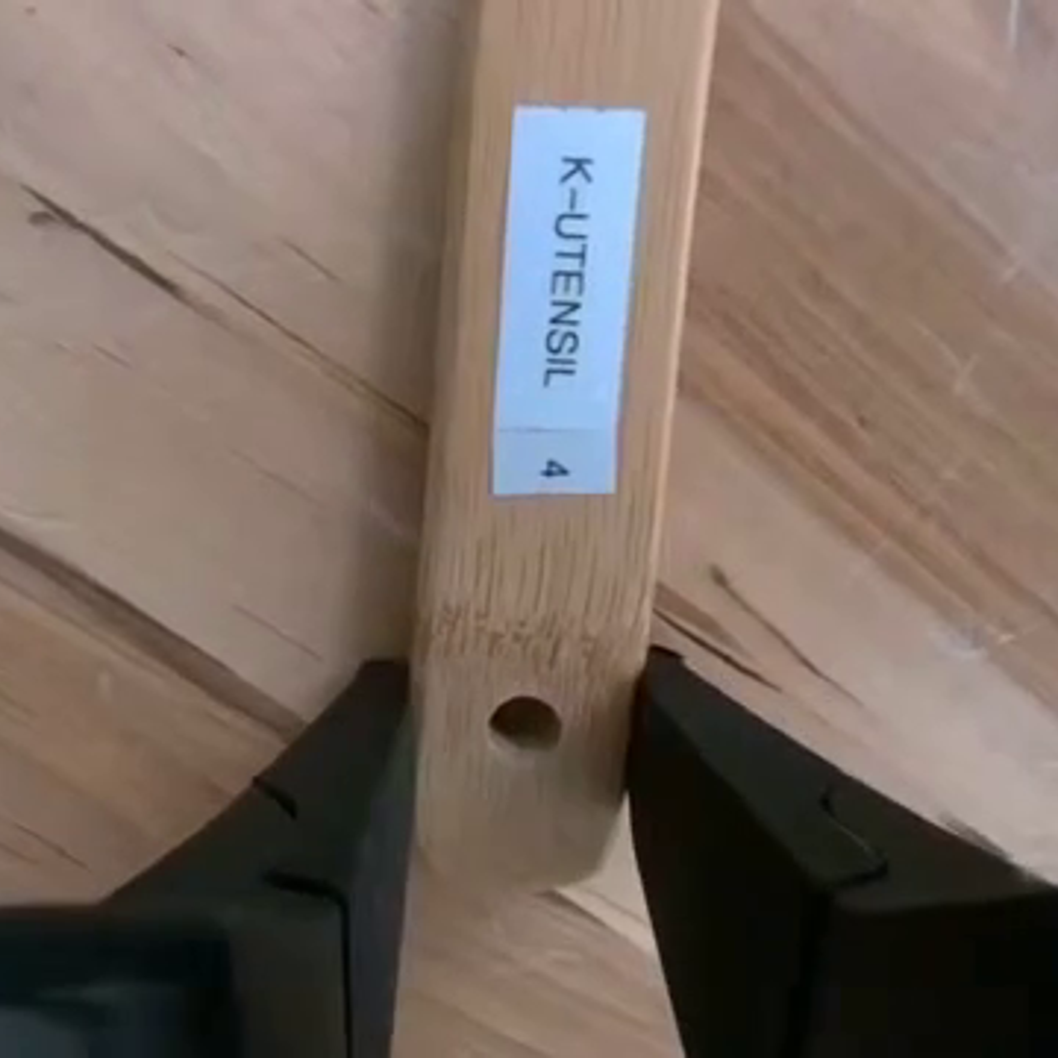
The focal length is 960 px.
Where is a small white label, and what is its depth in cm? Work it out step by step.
Position in the image: (577, 148)
Edge pixels: (554, 493), (580, 108)
Span in the image = sqrt((580 - 554)**2 + (493 - 108)**2) = 386 px
Physical span ~ 3.4 cm
Depth = focal length * physical span / span in the image = 960 * 3.4 / 386 = 8.5 cm
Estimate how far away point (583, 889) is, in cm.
11.4
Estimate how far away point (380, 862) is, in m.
0.072
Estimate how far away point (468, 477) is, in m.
0.090
